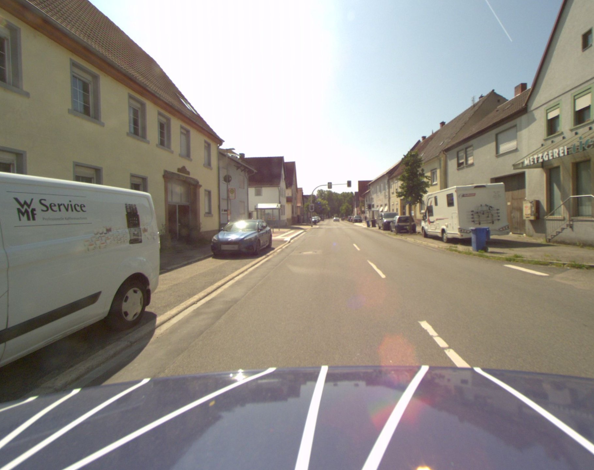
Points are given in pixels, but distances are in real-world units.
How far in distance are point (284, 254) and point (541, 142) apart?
46.3ft

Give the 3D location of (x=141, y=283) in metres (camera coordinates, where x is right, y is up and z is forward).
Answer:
(-2.23, -0.69, 4.64)

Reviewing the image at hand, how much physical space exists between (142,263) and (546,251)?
13.3 metres

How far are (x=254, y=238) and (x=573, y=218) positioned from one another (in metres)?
13.9

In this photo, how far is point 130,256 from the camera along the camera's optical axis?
14.5 feet

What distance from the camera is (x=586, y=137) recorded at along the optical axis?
1053 centimetres

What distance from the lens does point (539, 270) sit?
759 centimetres

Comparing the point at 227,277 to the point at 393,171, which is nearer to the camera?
the point at 227,277

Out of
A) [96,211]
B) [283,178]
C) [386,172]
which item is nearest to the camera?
[96,211]

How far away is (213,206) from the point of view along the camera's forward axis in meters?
19.5

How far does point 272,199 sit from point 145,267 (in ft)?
126

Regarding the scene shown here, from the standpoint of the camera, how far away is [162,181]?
45.2 feet

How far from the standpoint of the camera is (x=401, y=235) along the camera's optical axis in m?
22.7

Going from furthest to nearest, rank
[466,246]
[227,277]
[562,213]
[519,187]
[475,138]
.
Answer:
[475,138]
[519,187]
[466,246]
[562,213]
[227,277]

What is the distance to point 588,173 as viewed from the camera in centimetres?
1136

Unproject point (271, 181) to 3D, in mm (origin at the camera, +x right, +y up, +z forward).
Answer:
(-3320, 7728, 42686)

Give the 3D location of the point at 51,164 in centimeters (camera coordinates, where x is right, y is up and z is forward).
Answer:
(-654, 194, 861)

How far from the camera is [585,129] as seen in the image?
11.0 m

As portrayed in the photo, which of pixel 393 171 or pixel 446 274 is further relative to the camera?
pixel 393 171

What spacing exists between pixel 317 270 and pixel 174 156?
32.0 feet

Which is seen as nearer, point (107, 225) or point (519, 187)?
point (107, 225)

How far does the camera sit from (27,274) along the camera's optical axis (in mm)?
2975

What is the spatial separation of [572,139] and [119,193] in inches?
730
